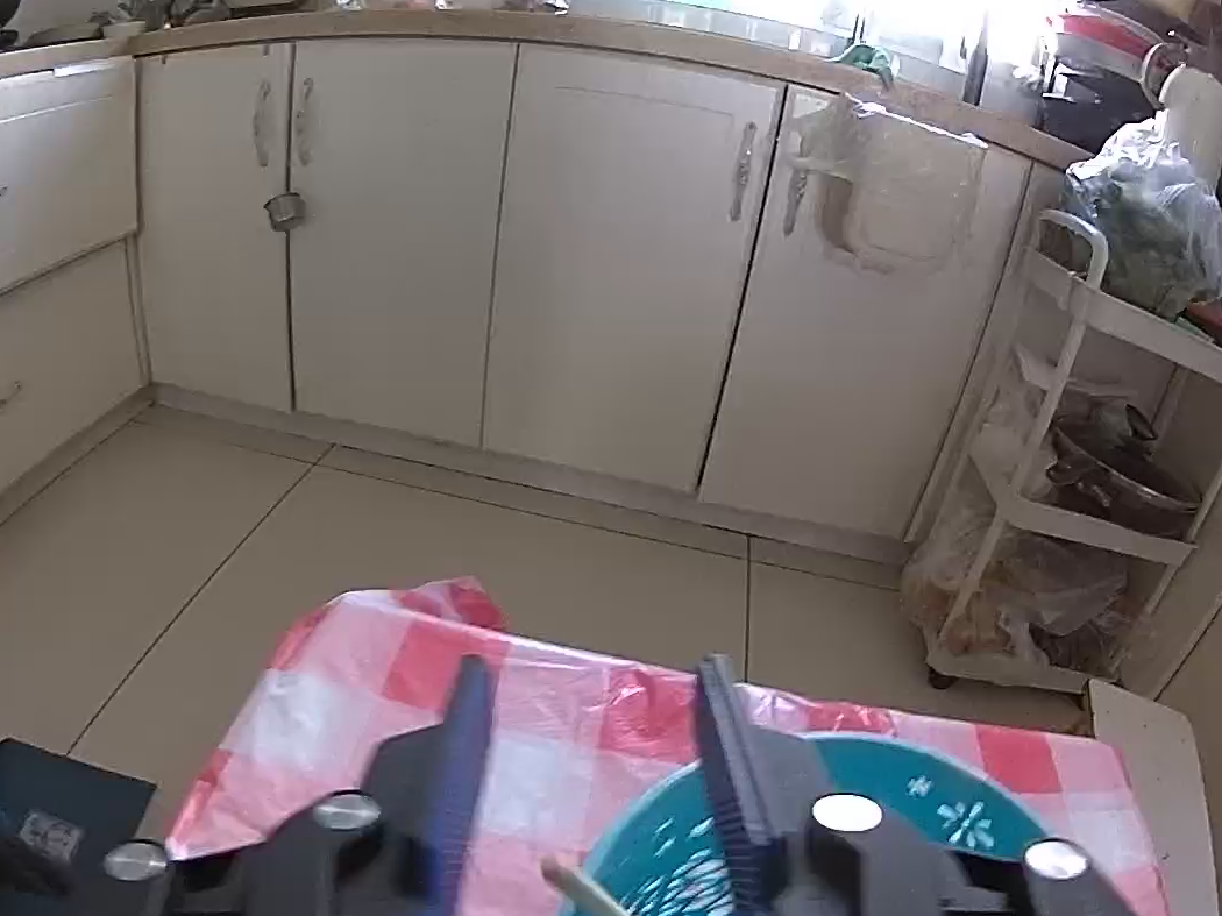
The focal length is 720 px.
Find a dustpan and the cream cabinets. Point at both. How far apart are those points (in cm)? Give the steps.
Dustpan: at (35, 816), depth: about 57.0 cm
Cream cabinets: at (617, 263), depth: about 99.7 cm
Gap across the image: about 96.5 cm
Depth gap = 99.7 - 57.0 = 42.7 cm
Straight-line distance = sqrt(gap across the image^2 + depth gap^2) = sqrt(96.5^2 + 42.7^2) = 105.5 cm
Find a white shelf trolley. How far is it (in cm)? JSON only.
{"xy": [1101, 524], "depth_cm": 76.3}
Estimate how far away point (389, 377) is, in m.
1.178
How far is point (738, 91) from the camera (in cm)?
83.4
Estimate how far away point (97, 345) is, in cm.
109.3
